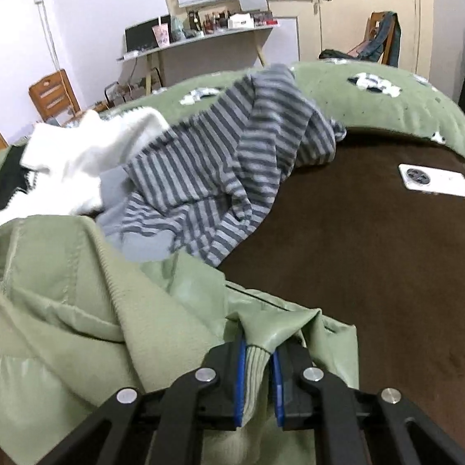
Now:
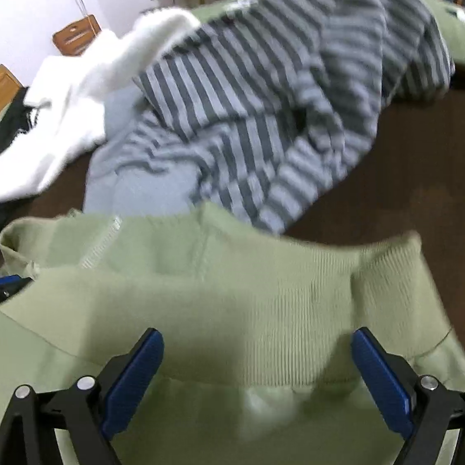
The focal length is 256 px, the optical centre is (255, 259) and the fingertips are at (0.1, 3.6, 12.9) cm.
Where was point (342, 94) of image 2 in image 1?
[251, 182]
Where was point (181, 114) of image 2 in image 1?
[158, 196]
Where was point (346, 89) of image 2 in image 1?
[253, 179]
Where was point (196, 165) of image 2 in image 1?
[170, 230]
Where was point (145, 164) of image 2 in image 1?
[139, 229]
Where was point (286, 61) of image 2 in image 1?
[219, 163]
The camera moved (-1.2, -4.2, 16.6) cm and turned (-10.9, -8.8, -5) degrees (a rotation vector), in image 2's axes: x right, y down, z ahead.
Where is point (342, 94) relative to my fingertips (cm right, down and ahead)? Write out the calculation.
Match in image 1: (251, 182)
Lens distortion: too large to triangulate
Depth ~ 17.1 cm
Right of the camera ~ 7.3 cm
Down from the camera ~ -13.8 cm
From the fingertips = (right, down, depth) - fingertips = (7.3, -13.8, 17.1) - (0.1, 3.6, 12.9) = (7.2, -17.4, 4.2) cm
Between the fingers? no
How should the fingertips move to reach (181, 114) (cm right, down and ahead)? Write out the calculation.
Match in image 1: (158, 196)
Lens distortion: too large to triangulate
Depth ~ 23.2 cm
Right of the camera ~ -7.8 cm
Down from the camera ~ -15.4 cm
From the fingertips = (right, down, depth) - fingertips = (-7.8, -15.4, 23.2) - (0.1, 3.6, 12.9) = (-7.9, -19.0, 10.3) cm
Between the fingers? no
